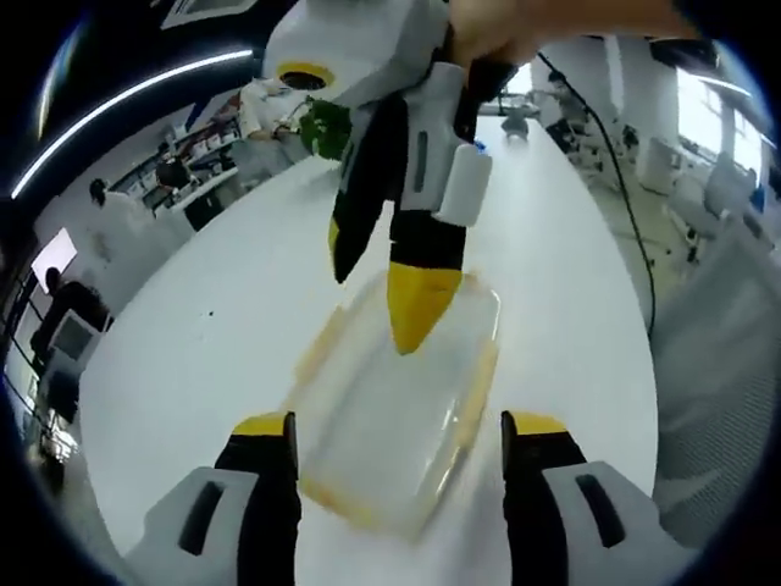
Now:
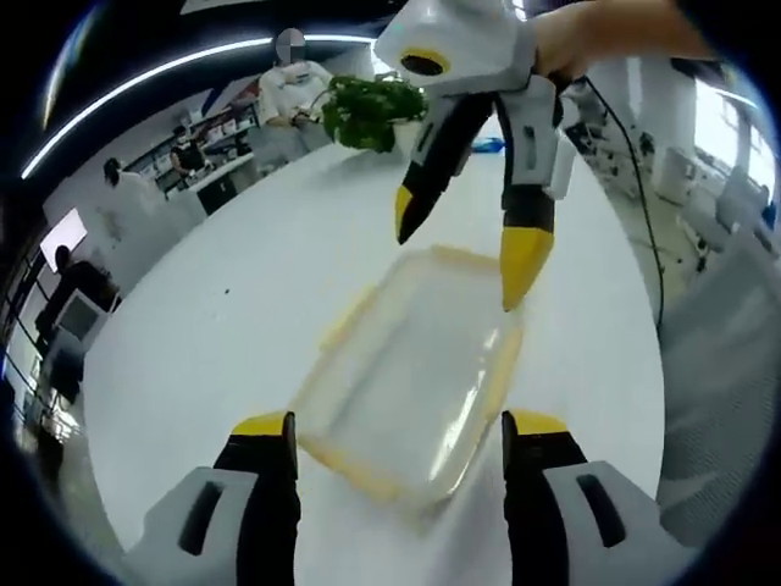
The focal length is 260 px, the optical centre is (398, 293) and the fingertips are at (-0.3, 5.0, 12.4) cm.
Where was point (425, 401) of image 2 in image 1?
[403, 420]
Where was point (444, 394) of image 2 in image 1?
[423, 414]
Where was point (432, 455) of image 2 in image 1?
[414, 477]
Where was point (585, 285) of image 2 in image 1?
[566, 284]
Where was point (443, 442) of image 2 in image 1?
[424, 462]
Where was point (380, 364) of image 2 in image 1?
[357, 386]
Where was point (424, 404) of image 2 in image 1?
[402, 424]
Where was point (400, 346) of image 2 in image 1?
[377, 365]
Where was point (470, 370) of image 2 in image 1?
[448, 385]
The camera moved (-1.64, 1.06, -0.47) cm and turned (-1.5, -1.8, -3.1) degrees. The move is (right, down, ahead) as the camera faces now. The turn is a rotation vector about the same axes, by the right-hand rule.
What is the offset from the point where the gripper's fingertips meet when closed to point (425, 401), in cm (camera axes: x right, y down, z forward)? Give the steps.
Match in image 1: (403, 420)
Lens distortion: small
Corrected for the turn = (403, 420) rotated by (1.5, 1.8, 3.1) degrees = (404, 412)
Disparity in x = 404 − 425 = -21 px
Pixels from centre = 404 − 398 = 6 px
Depth = (focal length × move right − pixels from centre × move ahead) ÷ disparity = (260 × (-1.64) − 6 × (-0.47)) ÷ (-21) = (-426.4 − (-2.82)) ÷ (-21) = -423.58 ÷ (-21) = 20.2 cm
Right of the camera ≈ 2.2 cm
Down from the camera ≈ 8.8 cm
Offset = (right, down, depth) − fingertips = (2.2, 8.8, 20.2) − (-0.3, 5.0, 12.4) = (2.5, 3.8, 7.8) cm
Would closing now pinch that exact spot? no
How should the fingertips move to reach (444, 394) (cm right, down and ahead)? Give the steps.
Match in image 1: (423, 414)
Lens distortion: too large to triangulate
Depth by eye ≈ 19.9 cm
Right of the camera ≈ 3.8 cm
Down from the camera ≈ 8.3 cm
Offset = (right, down, depth) − fingertips = (3.8, 8.3, 19.9) − (-0.3, 5.0, 12.4) = (4.1, 3.3, 7.5) cm
Would closing now pinch that exact spot? no
